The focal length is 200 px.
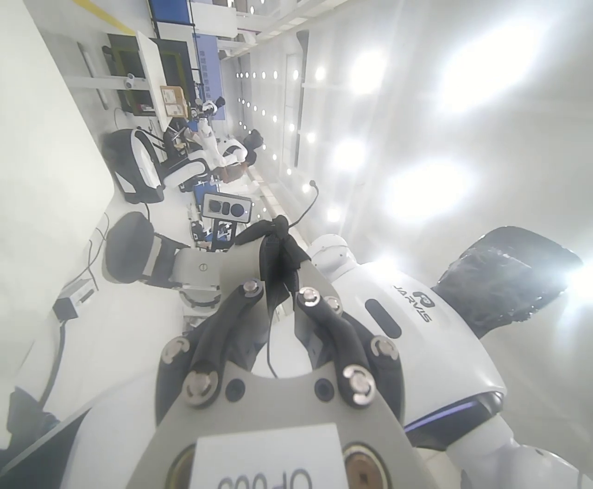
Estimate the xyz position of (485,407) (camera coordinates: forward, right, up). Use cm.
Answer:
(27.0, 26.1, -21.5)

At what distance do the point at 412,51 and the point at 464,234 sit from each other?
3150 millimetres

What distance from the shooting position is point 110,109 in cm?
206.0

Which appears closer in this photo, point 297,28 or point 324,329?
point 324,329

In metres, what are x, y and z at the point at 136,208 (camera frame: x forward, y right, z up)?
(2.326, -1.668, 0.386)

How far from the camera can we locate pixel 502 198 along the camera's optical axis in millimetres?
2841

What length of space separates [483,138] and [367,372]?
13.876 ft

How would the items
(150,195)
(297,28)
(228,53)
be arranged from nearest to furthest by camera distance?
(150,195) → (297,28) → (228,53)

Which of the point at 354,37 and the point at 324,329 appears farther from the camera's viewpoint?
the point at 354,37

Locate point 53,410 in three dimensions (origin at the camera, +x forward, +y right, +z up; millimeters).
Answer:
(957, -1071, -777)

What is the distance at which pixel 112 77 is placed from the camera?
1.564 metres

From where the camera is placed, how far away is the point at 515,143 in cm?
265.5

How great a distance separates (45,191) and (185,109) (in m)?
2.089

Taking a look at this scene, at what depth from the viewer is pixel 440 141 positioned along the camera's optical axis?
3.321 metres

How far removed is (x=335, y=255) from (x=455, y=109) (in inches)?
160.90

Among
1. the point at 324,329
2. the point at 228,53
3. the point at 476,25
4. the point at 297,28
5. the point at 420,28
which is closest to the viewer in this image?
the point at 324,329

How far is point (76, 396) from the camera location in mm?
1077

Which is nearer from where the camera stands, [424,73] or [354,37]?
[424,73]

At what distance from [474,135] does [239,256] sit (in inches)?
167.42

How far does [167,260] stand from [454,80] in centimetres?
457.1

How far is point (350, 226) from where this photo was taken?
203.57 inches

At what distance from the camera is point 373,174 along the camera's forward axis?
442.6cm

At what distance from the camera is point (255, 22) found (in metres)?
5.463
